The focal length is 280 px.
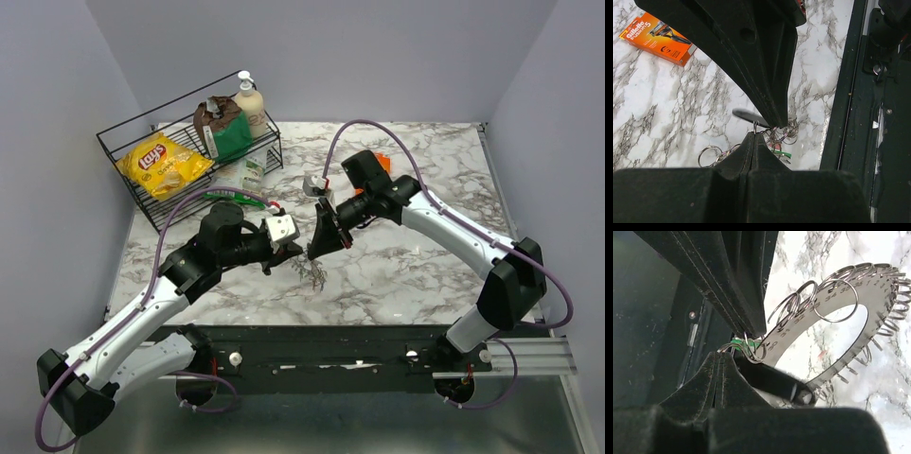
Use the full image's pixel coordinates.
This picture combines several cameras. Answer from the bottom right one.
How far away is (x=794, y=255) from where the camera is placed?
1.315 ft

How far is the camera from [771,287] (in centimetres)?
40.2

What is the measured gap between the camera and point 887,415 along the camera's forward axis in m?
0.315

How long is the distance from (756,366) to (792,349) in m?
0.212

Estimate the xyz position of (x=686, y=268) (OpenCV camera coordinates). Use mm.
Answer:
(-31, -31, 113)

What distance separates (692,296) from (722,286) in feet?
1.144

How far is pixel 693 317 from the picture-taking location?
0.436 m

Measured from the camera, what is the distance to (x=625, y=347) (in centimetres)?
47.8

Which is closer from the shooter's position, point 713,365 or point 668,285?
point 713,365

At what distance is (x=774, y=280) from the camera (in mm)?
403

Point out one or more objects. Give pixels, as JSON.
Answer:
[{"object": "keyring", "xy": [837, 302]}]

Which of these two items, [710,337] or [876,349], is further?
[710,337]

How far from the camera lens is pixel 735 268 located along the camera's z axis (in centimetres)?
11.9

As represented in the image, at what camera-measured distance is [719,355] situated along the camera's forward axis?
0.448ft

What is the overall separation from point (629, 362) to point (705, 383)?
0.421 m

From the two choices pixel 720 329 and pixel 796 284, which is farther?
pixel 720 329

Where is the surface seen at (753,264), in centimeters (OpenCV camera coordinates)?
(-0.4, -3.9, 13.7)

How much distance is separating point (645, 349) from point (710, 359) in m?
0.371
